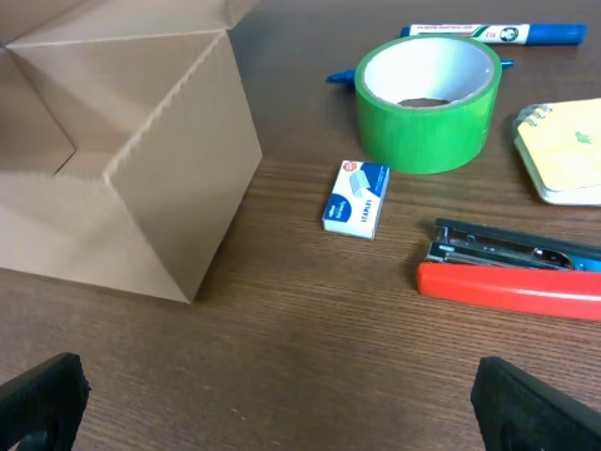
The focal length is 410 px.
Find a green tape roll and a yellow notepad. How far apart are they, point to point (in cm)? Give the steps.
Green tape roll: at (425, 139), depth ≈ 25.1 cm
Yellow notepad: at (600, 145), depth ≈ 23.7 cm
Gap in the image plane ≈ 9.9 cm
Depth gap = 25.1 - 23.7 = 1.4 cm
Distance = √(gap in the image plane² + depth gap²) = √(9.9² + 1.4²) = 10.0 cm
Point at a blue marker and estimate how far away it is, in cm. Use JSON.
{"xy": [527, 33], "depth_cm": 32.4}
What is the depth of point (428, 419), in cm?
18.4
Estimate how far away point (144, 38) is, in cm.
26.5
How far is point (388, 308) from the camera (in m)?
0.220
